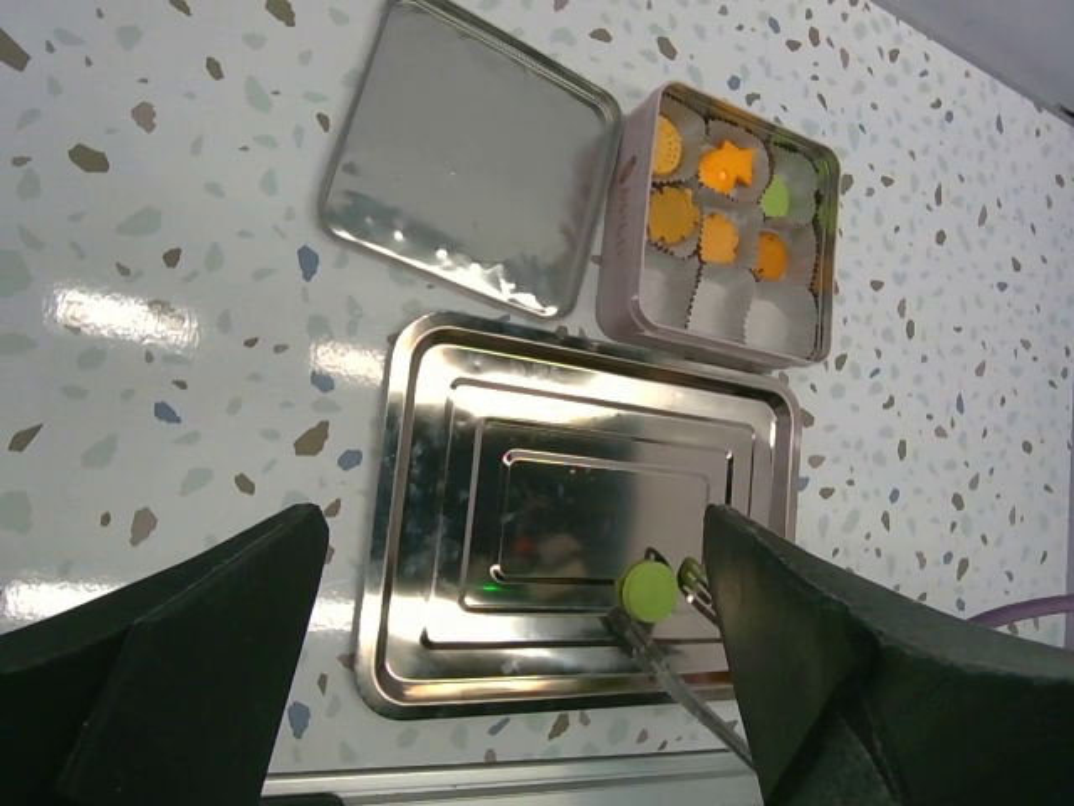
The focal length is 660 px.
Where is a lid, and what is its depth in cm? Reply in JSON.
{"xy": [475, 158], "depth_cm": 45.2}
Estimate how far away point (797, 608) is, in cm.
9.4
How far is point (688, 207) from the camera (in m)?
0.484
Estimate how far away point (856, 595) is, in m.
0.090
